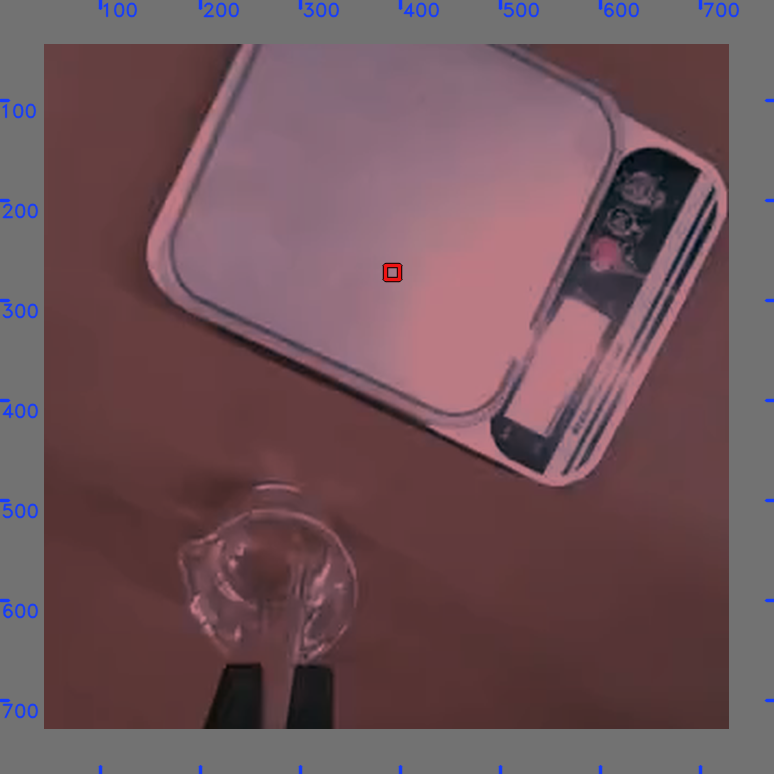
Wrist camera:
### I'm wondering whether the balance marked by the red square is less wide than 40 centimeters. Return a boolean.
true

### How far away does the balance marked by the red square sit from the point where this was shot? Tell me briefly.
Looks like 32.3 centimeters.

